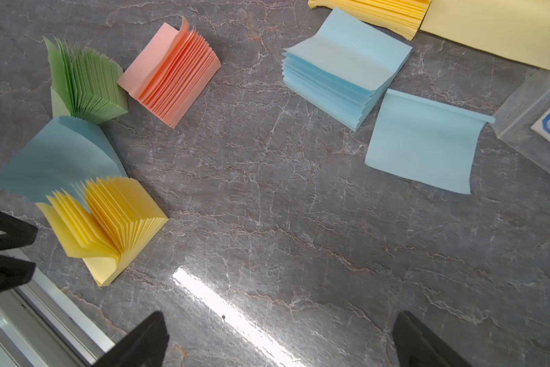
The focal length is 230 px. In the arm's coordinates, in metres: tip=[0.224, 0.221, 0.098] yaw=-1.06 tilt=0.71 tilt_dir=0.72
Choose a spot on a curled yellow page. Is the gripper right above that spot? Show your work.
Curled yellow page: at (512, 24)
Going straight down, the gripper lands at: (300, 289)
Offset right in the image: about 0.181 m
Offset up in the image: about 0.201 m
Image right, in the arm's axes = (cos(yaw), sin(yaw)) = (cos(-1.06), sin(-1.06)) = (0.489, -0.872)
Image up, in the arm's axes = (-sin(yaw), cos(yaw)) = (0.872, 0.489)
Move = offset right * image right + offset up * image up = 0.181 * (0.489, -0.872) + 0.201 * (0.872, 0.489) = (0.264, -0.060) m
Target = tip + move = (0.224, 0.221) + (0.264, -0.060) = (0.488, 0.161) m
Length of the move = sqrt(0.264^2 + (-0.060)^2) = 0.271 m
Lined up (within 0.02 m)? 0.271 >= 0.02, so no
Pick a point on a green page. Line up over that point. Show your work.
Green page: at (89, 98)
Going straight down, the gripper lands at: (300, 289)
Offset right in the image: about -0.194 m
Offset up in the image: about 0.157 m
Image right, in the arm's axes = (cos(yaw), sin(yaw)) = (cos(-1.06), sin(-1.06)) = (0.489, -0.872)
Image up, in the arm's axes = (-sin(yaw), cos(yaw)) = (0.872, 0.489)
Move = offset right * image right + offset up * image up = -0.194 * (0.489, -0.872) + 0.157 * (0.872, 0.489) = (0.042, 0.246) m
Target = tip + move = (0.224, 0.221) + (0.042, 0.246) = (0.266, 0.467) m
Length of the move = sqrt(0.042^2 + 0.246^2) = 0.250 m
Lined up before moving (within 0.02 m)? 0.250 >= 0.02, so no
